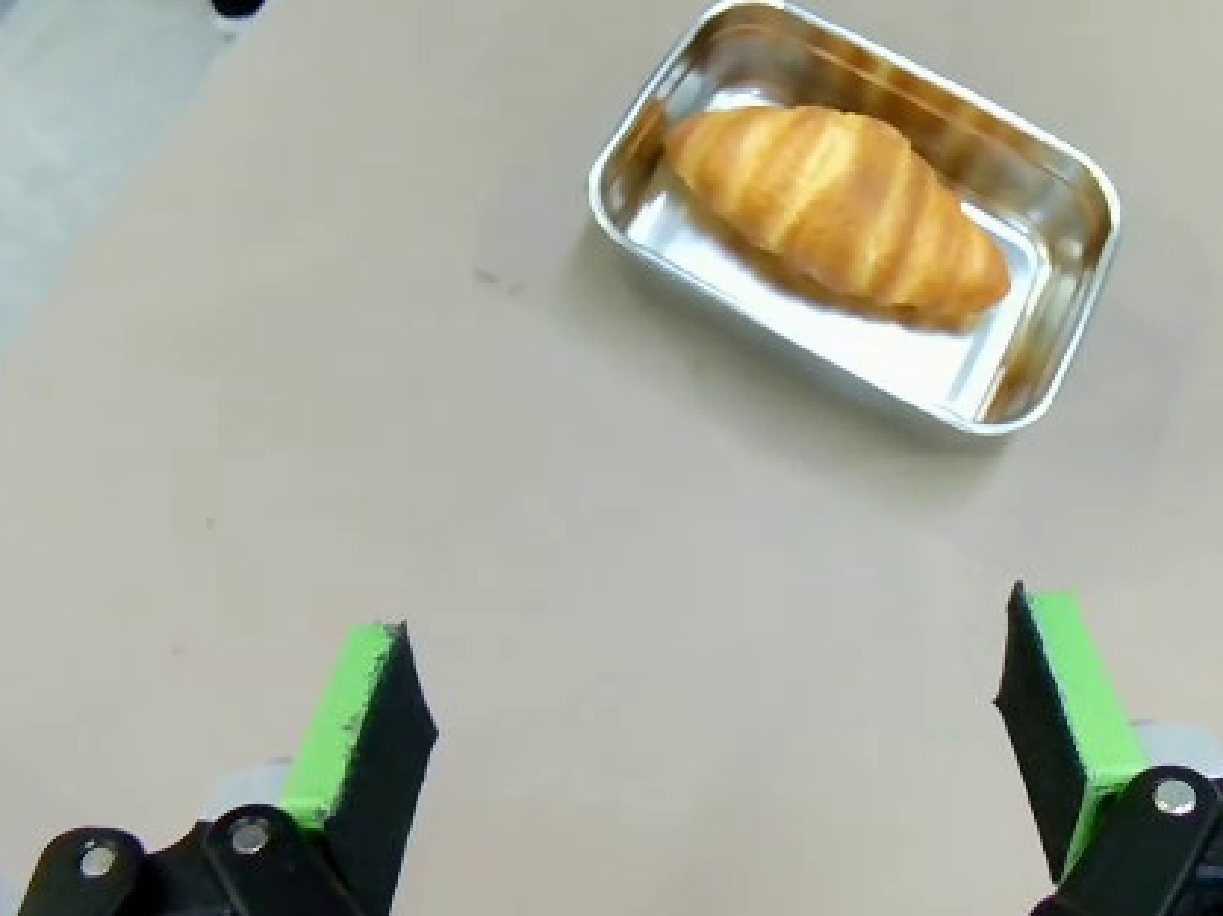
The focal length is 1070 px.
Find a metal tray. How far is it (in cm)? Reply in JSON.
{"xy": [988, 378], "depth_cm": 42.0}
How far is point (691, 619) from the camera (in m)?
0.38
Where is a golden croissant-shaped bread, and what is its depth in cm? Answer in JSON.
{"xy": [817, 187], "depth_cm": 40.3}
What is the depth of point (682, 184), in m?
0.43
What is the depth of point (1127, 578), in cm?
39.7
